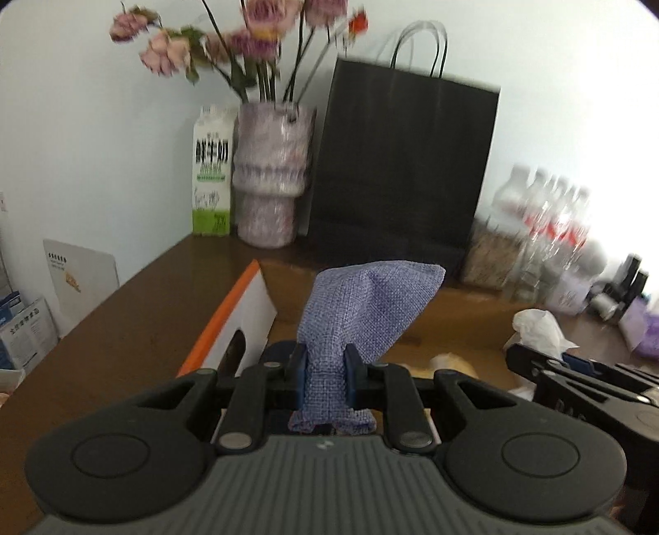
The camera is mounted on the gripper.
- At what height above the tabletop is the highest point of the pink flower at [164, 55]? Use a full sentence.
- Measured up from the tabletop, the highest point of the pink flower at [164, 55] is at 34.3 cm.
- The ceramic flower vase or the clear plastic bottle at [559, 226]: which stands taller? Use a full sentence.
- The one that's taller is the ceramic flower vase.
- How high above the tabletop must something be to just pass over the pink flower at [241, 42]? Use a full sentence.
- The top of the pink flower at [241, 42] is 33.3 cm above the tabletop.
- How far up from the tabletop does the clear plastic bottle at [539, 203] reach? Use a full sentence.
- As it sits, the clear plastic bottle at [539, 203] is 21.5 cm tall.
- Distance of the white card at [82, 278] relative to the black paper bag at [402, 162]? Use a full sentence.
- The direct distance between the black paper bag at [402, 162] and the white card at [82, 278] works out to 100.8 cm.
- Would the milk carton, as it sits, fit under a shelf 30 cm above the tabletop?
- yes
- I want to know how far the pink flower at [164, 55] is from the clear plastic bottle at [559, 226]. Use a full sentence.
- The direct distance between the pink flower at [164, 55] and the clear plastic bottle at [559, 226] works out to 73.5 cm.
